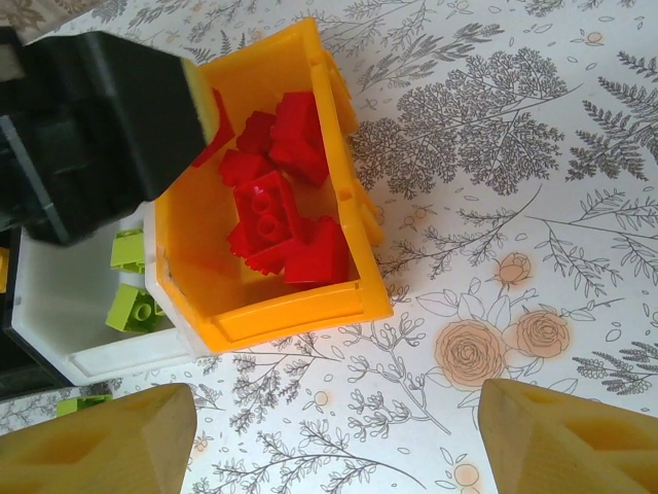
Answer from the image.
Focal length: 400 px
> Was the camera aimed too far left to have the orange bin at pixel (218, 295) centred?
no
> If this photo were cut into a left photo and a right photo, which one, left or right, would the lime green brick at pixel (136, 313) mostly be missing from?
right
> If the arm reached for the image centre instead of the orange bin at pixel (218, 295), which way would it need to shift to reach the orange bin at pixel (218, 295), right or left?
left
